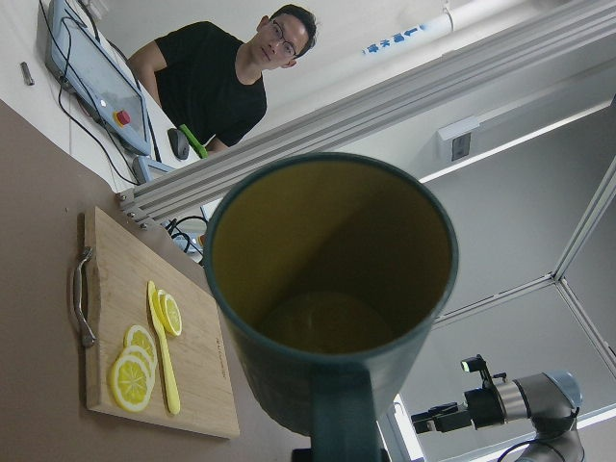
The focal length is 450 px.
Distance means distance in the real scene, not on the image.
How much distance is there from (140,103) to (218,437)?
819 mm

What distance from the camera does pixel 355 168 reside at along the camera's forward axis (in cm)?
15.2

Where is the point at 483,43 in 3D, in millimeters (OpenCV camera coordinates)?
(225, -244, 574)

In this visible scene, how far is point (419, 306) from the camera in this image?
6.34 inches

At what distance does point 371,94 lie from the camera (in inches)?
23.28

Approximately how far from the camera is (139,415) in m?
0.463

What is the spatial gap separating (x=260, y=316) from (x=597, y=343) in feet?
4.997

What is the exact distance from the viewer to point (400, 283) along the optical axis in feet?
0.561

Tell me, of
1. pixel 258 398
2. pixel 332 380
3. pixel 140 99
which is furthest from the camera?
pixel 140 99

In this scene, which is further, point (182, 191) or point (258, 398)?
point (182, 191)

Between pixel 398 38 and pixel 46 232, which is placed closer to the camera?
pixel 46 232

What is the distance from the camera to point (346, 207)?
16.5 cm

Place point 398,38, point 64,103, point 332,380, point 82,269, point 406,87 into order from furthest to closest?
point 398,38 > point 64,103 > point 406,87 > point 82,269 > point 332,380

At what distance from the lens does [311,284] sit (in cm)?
20.1

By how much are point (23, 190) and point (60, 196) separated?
0.180 feet

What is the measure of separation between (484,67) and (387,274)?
1.675ft

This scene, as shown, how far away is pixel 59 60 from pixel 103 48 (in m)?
0.241

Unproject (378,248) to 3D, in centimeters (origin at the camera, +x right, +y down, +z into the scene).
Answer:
(2.7, 0.6, 17.2)

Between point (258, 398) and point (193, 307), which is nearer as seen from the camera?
point (258, 398)

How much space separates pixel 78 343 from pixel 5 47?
0.536m

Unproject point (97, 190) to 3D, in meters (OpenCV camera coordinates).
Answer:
(-0.275, -0.057, 0.584)

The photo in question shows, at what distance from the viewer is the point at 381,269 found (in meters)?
0.178

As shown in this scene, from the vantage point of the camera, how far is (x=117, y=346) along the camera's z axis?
46.8 centimetres
